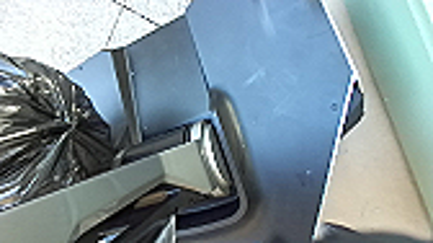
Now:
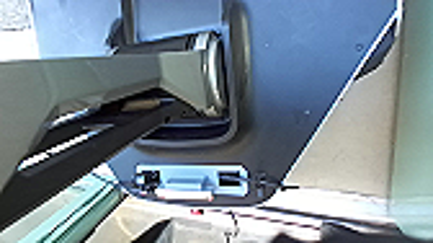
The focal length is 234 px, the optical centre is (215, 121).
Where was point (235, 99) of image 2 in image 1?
[238, 175]
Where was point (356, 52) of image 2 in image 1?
[333, 112]
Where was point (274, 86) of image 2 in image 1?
[271, 155]
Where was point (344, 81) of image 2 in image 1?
[332, 138]
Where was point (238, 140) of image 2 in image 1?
[252, 214]
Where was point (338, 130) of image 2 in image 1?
[354, 181]
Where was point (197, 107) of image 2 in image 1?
[202, 191]
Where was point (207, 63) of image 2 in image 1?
[204, 148]
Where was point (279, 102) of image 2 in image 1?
[280, 169]
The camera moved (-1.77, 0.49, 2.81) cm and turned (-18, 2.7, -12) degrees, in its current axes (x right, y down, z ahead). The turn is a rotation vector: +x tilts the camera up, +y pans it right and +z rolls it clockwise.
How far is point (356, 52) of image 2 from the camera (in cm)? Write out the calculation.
In image 1: (333, 112)
Lens distortion: small
Corrected for the turn = (333, 112) rotated by (18, -2.7, 12) degrees = (332, 62)
Parallax in x = 332 - 356 = -24 px
Pixels from centre = 332 - 215 = 117 px
Depth = (focal length · move right - pixels from centre · move ahead) / parallax = (234 · (-1.77) - 117 · 2.81) / (-24) = (-414.18 - 328.77) / (-24) = -742.95 / (-24) = 31.0 cm
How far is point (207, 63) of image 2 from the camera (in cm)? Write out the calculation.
In image 1: (204, 148)
Lens distortion: small
Corrected for the turn = (204, 148) rotated by (18, -2.7, 12) degrees = (195, 70)
Parallax in x = 195 - 207 = -12 px
Pixels from centre = 195 - 215 = -20 px
Depth = (focal length · move right - pixels from centre · move ahead) / parallax = (234 · (-1.77) - (-20) · 2.81) / (-12) = (-414.18 - (-56.2)) / (-12) = -357.98 / (-12) = 29.8 cm
